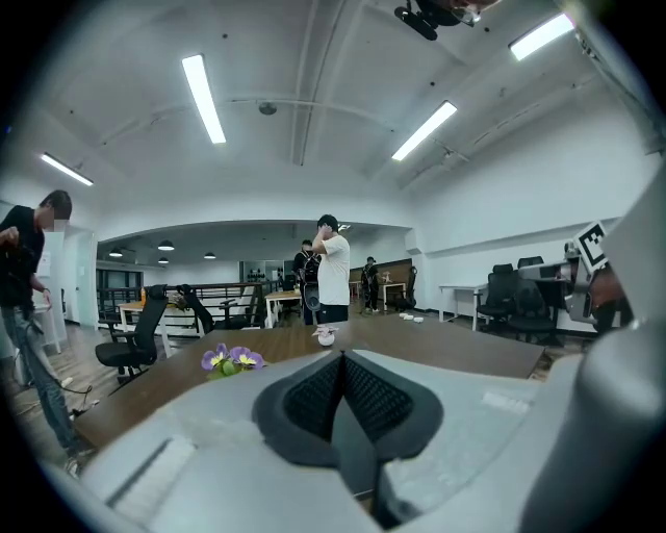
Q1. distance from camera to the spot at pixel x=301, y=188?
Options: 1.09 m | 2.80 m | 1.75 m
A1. 2.80 m

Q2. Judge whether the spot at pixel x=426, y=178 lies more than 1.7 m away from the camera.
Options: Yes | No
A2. Yes

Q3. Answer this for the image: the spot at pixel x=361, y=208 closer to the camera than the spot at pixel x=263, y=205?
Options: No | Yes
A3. No

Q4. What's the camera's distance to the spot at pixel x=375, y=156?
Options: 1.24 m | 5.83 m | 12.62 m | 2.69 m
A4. 2.69 m

